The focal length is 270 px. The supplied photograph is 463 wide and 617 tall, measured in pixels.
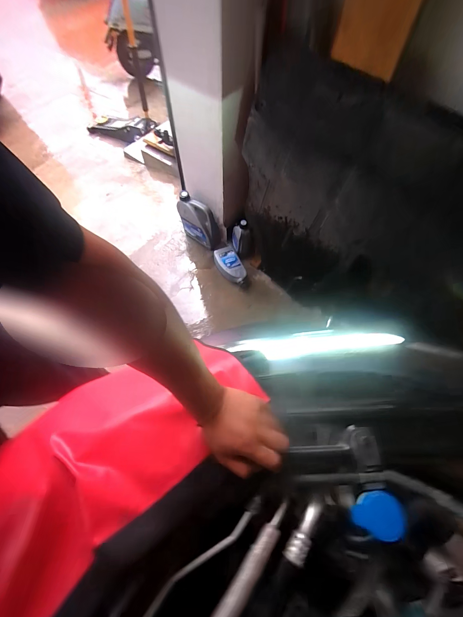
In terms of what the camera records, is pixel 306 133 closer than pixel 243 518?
No

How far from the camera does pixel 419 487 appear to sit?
1.092ft

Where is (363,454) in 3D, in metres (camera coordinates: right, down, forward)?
(0.181, 0.201, 0.364)

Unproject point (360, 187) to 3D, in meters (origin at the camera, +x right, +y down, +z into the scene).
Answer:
(0.436, -0.408, 0.894)

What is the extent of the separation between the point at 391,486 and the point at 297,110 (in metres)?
1.01

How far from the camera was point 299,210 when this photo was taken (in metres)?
1.06

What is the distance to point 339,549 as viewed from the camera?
18.50 inches

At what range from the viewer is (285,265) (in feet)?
4.24

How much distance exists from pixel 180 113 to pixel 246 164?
1.354 feet

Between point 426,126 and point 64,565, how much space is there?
1.19 meters

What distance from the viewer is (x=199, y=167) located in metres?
1.50

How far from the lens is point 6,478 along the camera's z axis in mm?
407

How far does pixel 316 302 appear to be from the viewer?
127.8 cm

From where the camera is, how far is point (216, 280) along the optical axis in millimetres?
1444

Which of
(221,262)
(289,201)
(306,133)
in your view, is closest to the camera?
(306,133)

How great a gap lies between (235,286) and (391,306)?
28.65 inches

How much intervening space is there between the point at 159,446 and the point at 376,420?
1.056 ft

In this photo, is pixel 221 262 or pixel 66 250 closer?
pixel 66 250

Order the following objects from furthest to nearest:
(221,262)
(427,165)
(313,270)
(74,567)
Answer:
(221,262) > (313,270) > (427,165) > (74,567)

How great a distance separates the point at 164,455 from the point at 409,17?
118.7 cm

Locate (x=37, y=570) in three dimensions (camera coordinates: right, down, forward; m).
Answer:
(-0.252, 0.340, 0.344)

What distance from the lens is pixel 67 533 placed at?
0.36 m

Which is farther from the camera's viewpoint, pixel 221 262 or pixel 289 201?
pixel 221 262
